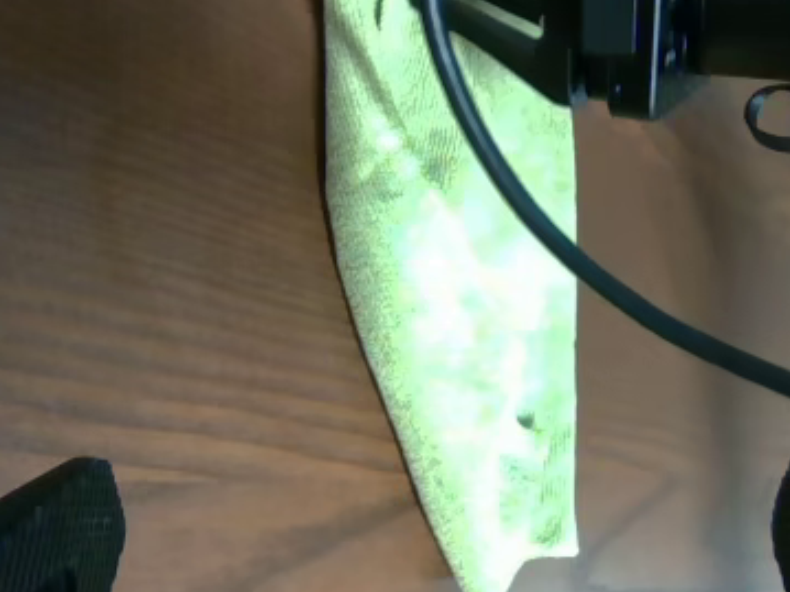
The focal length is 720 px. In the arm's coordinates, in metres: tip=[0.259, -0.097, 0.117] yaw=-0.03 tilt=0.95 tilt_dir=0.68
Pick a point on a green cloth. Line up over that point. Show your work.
Green cloth: at (461, 291)
Where the gripper would land: (66, 398)
Gap right in the image ≈ 0.134 m
Gap up in the image ≈ 0.031 m
Image right, in the arm's axes = (cos(yaw), sin(yaw)) = (cos(-0.03), sin(-0.03)) = (1.000, -0.030)
Image up, in the arm's axes = (-sin(yaw), cos(yaw)) = (0.030, 1.000)
Move = gap right × image right + gap up × image up = 0.134 × (1.000, -0.030) + 0.031 × (0.030, 1.000) = (0.135, 0.027) m
Goal = tip + move = (0.259, -0.097) + (0.135, 0.027) = (0.394, -0.070) m
Distance to move = √(0.135² + 0.027²) = 0.138 m
Lined up to begin with (within 0.02 m)? 0.138 ≥ 0.02, so no
